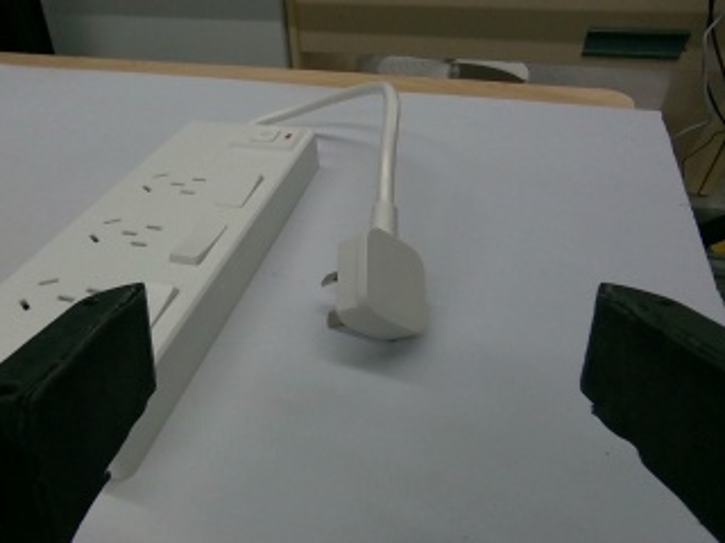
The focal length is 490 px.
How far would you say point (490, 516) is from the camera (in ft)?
0.474

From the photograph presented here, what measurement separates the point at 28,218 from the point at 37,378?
0.850ft

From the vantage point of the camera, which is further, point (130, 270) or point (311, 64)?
point (311, 64)

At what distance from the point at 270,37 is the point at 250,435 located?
148.3 cm

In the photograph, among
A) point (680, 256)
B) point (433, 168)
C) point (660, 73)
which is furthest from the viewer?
point (660, 73)

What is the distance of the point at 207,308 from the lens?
0.187 meters

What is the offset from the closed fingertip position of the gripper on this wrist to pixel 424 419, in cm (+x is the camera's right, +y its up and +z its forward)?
(2.1, -4.4, 5.6)

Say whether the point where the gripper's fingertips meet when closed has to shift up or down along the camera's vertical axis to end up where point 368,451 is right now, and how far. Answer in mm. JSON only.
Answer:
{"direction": "down", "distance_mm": 52}

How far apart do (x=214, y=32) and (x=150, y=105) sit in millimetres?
1249

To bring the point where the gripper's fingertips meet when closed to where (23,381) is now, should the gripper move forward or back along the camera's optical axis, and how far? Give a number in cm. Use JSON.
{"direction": "back", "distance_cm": 5.4}

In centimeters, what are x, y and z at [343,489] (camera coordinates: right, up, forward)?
(-0.6, -6.7, 15.0)

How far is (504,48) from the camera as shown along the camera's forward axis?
1.323 metres

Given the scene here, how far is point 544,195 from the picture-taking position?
273 millimetres

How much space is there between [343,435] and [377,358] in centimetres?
3.5

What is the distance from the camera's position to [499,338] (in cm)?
19.6

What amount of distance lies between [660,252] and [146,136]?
0.325 meters

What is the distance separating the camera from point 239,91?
0.408 m

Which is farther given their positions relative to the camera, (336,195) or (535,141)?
(535,141)

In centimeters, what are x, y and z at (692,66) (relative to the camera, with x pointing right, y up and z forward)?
(77.7, 48.6, 122.4)

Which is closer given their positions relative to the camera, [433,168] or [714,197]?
[433,168]

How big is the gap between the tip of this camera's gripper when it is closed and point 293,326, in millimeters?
95

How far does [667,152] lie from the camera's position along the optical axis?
0.308 meters

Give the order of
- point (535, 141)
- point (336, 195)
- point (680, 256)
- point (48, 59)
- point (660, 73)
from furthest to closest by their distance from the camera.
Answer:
point (660, 73), point (48, 59), point (535, 141), point (336, 195), point (680, 256)

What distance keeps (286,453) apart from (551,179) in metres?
0.214

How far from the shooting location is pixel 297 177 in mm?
270

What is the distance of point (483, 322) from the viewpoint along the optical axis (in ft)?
0.667

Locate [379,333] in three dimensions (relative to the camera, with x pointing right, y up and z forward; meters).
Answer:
(0.006, -0.023, 0.186)
